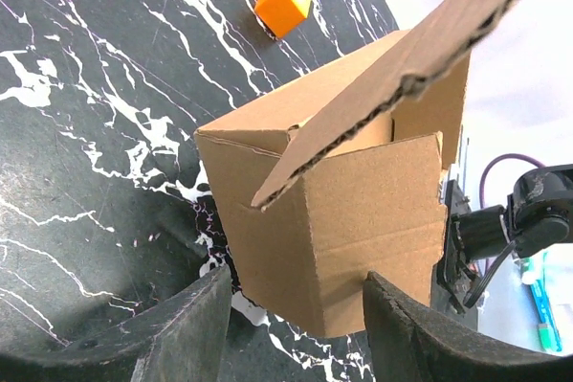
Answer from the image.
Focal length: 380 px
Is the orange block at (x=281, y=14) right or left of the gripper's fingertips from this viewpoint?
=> left
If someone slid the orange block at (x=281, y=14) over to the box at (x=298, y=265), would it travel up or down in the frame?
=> down
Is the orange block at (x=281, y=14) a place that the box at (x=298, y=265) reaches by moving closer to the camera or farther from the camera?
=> farther
